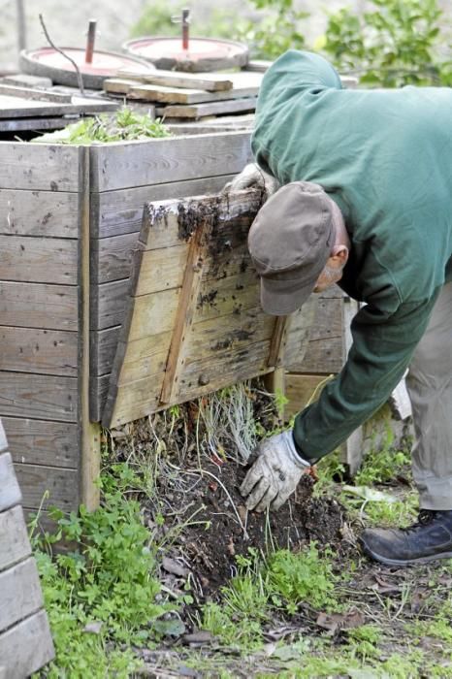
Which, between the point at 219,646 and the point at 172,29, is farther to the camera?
the point at 172,29

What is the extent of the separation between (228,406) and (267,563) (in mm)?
654

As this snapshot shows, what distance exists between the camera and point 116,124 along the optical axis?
12.7 feet

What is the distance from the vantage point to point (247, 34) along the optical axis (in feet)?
26.9

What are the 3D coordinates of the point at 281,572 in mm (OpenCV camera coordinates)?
(218, 913, 4023)

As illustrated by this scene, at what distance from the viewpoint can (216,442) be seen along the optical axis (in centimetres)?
424

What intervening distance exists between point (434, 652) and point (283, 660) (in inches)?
22.6

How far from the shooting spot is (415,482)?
449cm

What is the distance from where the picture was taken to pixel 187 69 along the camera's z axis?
5.81m

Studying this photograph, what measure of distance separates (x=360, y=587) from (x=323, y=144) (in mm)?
1814

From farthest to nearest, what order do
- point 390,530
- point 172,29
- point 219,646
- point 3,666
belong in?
1. point 172,29
2. point 390,530
3. point 219,646
4. point 3,666

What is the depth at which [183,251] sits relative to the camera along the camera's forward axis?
355 centimetres

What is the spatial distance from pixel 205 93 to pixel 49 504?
2.18m

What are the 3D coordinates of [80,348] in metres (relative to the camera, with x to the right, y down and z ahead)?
(-0.50, 0.03, 3.52)

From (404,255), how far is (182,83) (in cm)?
210

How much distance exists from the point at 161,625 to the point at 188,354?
3.17 ft

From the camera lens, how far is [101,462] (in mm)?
3785

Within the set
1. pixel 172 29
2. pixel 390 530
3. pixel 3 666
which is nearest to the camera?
pixel 3 666

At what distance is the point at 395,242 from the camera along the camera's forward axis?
10.8 feet

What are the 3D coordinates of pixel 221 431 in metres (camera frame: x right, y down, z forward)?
(-0.02, 0.38, 4.26)

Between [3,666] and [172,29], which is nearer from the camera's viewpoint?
[3,666]

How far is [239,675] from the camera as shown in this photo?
329 centimetres

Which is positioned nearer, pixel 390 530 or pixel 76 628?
pixel 76 628
